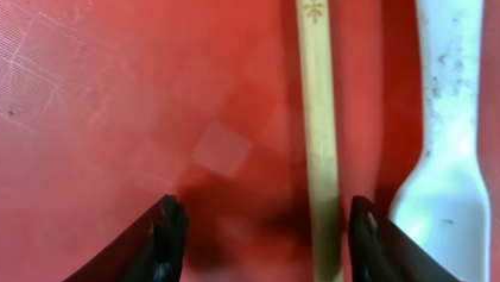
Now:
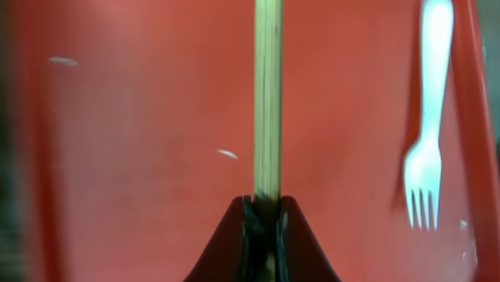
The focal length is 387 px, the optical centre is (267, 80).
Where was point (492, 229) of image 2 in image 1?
out of view
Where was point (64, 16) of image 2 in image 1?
out of view
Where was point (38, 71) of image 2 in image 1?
out of view
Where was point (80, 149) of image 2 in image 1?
out of view
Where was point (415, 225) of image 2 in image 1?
out of view
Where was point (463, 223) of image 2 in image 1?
out of view
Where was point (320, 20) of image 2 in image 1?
out of view
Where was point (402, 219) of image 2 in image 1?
out of view
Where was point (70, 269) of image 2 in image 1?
out of view
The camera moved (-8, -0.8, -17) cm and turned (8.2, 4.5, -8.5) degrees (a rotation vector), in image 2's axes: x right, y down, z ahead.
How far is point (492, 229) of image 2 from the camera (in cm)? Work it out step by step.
Match in image 1: out of view, so can't triangulate
Depth by eye: about 26.5 cm
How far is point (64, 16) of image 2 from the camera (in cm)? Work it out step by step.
Match in image 1: out of view, so can't triangulate
Depth by eye: about 24.9 cm
